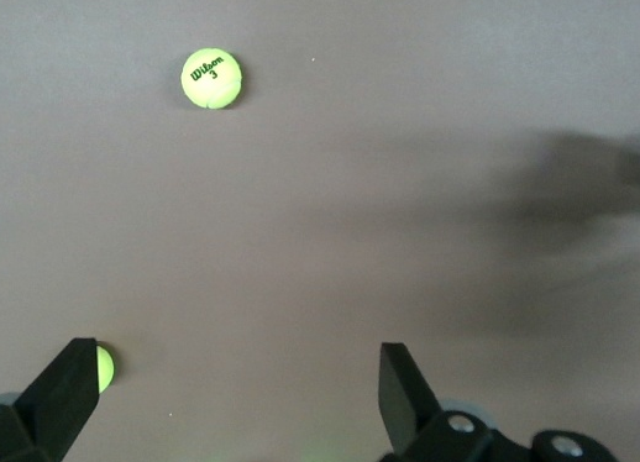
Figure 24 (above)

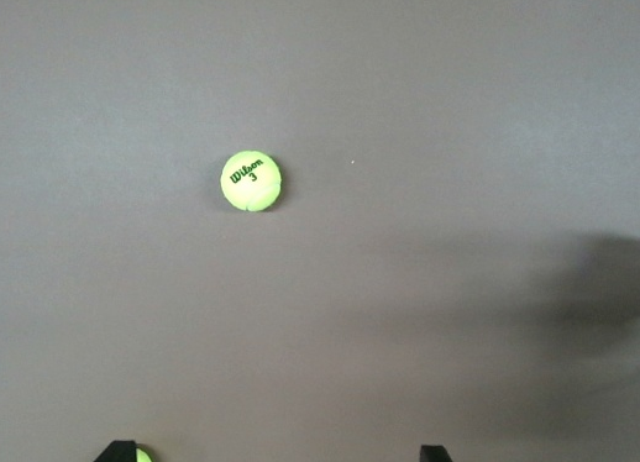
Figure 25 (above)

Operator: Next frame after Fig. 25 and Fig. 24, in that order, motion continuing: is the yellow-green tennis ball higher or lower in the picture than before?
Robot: higher
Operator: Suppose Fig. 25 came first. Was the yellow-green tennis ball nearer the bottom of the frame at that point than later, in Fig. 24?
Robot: yes
